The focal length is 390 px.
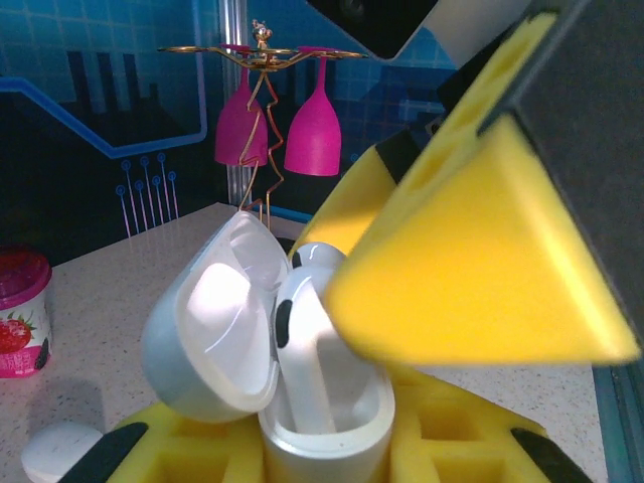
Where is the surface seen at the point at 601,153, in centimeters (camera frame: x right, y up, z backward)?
(3.4, 1.1, -4.7)

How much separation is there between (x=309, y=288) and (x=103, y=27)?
2.209 feet

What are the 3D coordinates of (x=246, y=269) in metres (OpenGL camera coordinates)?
(-0.015, -0.005, -0.076)

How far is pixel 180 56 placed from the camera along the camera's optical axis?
0.696 metres

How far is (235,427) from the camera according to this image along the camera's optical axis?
6.7cm

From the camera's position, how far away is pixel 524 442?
0.204 ft

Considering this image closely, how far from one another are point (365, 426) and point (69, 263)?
26.00 inches

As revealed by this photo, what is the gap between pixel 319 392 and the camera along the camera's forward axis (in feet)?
0.205

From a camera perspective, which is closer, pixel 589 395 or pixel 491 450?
pixel 491 450

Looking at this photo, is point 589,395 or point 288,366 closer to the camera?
point 288,366

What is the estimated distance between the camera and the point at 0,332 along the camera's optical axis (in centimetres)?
34.7

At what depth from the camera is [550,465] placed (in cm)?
5.7

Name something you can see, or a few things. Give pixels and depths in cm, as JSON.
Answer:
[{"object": "spare case", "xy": [55, 454], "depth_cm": 28.1}]

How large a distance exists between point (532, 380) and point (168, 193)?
2.163ft

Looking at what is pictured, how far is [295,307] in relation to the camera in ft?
0.214

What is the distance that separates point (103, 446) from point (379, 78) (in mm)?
704

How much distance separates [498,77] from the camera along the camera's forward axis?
6.4cm

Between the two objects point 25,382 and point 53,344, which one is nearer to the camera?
point 25,382
